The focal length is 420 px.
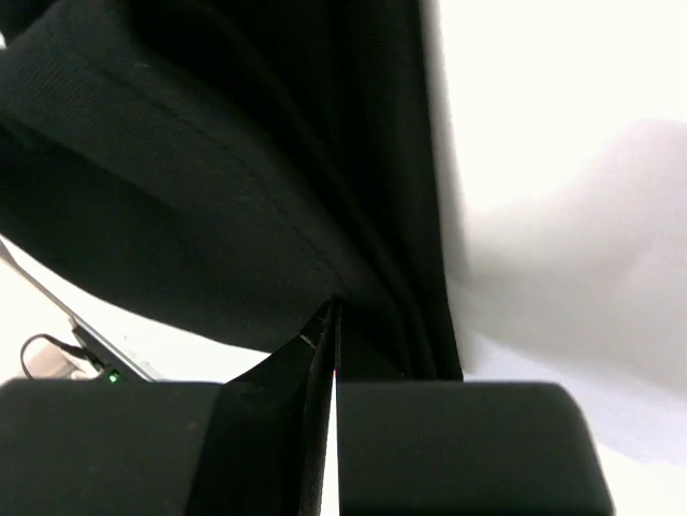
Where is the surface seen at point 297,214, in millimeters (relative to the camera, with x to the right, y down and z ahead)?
(-16, -12, 122)

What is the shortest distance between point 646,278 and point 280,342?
130 millimetres

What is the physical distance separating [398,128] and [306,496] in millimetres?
80

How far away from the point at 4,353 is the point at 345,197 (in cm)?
78.7

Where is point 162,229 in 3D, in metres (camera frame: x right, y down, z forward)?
(-0.082, -0.011, 0.180)

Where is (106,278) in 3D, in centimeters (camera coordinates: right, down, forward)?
(-12.7, 1.2, 21.5)

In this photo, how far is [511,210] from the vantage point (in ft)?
0.33

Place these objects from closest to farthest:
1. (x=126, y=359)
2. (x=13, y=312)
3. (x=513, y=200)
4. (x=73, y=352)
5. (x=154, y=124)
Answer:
(x=513, y=200) → (x=154, y=124) → (x=126, y=359) → (x=73, y=352) → (x=13, y=312)

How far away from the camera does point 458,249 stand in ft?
0.38

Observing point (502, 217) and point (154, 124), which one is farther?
point (154, 124)

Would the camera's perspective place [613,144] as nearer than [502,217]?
Yes

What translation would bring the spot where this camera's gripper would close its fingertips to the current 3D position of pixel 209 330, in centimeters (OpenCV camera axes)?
(-6.1, 1.6, 4.7)

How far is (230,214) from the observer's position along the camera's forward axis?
0.466 ft

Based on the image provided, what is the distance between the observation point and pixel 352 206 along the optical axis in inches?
4.63

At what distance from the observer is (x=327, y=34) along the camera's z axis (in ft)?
0.32

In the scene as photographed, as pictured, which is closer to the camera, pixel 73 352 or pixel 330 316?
pixel 330 316

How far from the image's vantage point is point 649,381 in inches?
4.07

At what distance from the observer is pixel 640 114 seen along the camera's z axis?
0.07 metres

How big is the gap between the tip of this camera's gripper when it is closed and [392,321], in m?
0.03

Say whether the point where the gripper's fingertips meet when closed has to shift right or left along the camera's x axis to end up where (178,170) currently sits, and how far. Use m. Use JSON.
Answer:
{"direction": "left", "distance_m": 0.050}

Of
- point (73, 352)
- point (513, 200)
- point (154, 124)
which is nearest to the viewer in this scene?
point (513, 200)

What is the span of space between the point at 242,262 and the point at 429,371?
0.259ft

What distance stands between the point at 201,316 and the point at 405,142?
136 mm

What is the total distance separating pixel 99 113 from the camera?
12.8cm

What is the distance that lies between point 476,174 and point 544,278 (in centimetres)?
3.1

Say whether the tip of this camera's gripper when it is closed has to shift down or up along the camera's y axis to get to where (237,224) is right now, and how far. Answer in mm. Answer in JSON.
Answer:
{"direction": "up", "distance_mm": 30}

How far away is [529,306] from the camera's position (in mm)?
112
